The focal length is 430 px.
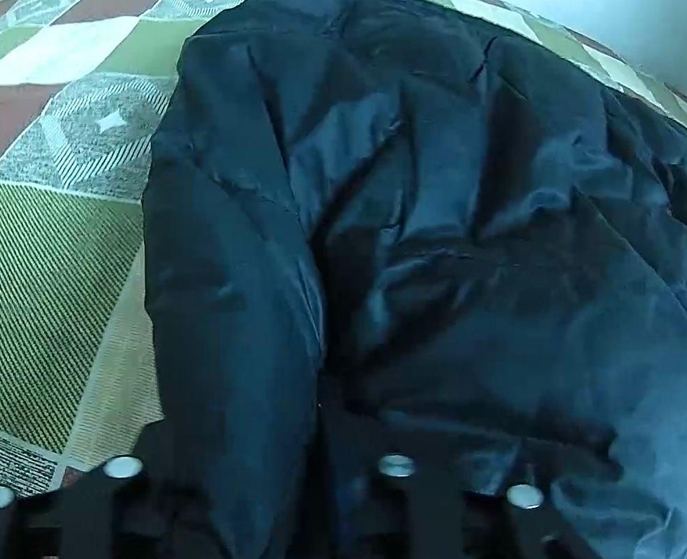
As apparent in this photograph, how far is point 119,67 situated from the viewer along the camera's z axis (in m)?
0.23

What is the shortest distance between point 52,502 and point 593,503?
13.9 cm

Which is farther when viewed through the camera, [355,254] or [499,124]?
[499,124]

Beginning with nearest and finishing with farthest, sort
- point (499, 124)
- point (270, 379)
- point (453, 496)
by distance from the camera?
point (453, 496) < point (270, 379) < point (499, 124)

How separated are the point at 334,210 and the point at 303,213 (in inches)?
0.40

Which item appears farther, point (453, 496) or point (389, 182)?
point (389, 182)

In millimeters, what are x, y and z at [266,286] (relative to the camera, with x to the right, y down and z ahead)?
(-19, 2, 102)

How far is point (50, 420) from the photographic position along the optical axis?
104 mm

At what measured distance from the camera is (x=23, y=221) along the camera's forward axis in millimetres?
143

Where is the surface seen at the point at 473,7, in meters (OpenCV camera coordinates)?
(0.169, -0.313, 0.415)

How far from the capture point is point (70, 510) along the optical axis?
0.05 meters

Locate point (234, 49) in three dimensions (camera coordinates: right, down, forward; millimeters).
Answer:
(-37, -86, 140)

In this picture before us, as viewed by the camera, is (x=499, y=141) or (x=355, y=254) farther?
(x=499, y=141)

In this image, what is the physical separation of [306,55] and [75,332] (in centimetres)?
13.3

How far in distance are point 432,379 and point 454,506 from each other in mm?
50

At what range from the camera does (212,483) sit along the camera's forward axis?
0.07 metres

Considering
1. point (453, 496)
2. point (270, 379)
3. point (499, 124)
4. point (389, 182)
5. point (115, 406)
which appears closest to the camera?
point (453, 496)

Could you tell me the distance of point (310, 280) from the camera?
0.11m

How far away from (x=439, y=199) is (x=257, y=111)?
0.223 ft

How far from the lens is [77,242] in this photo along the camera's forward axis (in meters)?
0.14

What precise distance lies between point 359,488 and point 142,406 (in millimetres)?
78

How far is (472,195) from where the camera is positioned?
0.496 feet

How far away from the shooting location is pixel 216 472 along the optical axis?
0.244 feet
